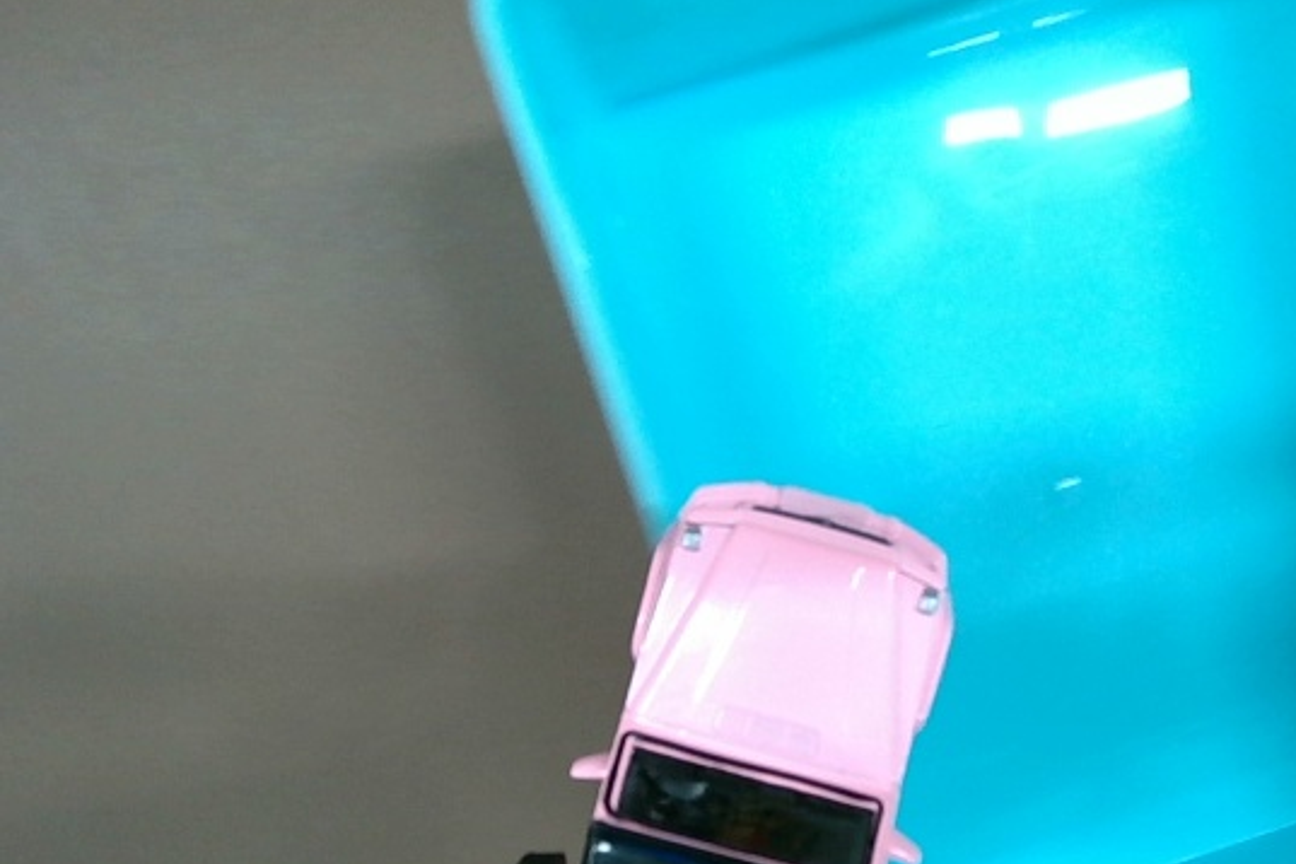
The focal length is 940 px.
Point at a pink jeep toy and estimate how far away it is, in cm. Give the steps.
Location: (797, 621)
Edges: (734, 858), (825, 498)
Apparent span = √((825 − 734)² + (858 − 498)²) = 371 px
True span ≈ 6.0 cm
Depth = focal length × true span / apparent span = 940 × 6.0 / 371 = 15.2 cm
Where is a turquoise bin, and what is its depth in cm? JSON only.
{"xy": [1140, 285], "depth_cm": 30.4}
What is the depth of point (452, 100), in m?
0.273
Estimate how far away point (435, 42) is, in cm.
27.0
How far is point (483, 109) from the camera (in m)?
0.275
